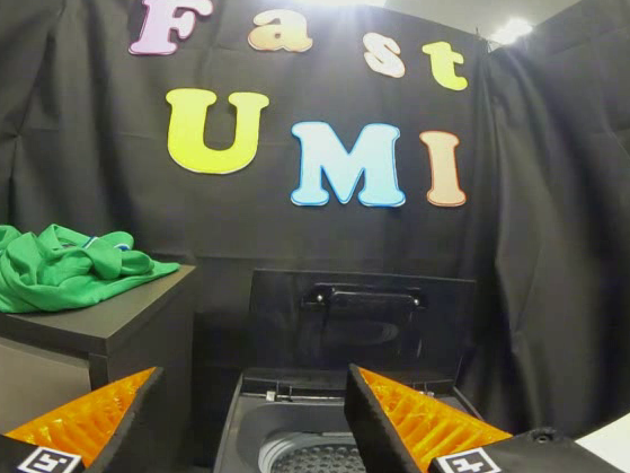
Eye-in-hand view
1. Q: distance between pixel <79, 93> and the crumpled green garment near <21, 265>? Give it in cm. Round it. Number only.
94
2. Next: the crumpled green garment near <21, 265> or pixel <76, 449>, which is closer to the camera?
pixel <76, 449>
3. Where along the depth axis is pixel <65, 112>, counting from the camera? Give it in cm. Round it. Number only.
83
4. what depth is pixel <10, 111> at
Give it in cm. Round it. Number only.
71
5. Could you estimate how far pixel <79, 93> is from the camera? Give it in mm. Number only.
846
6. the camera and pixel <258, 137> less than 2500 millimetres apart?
Yes.
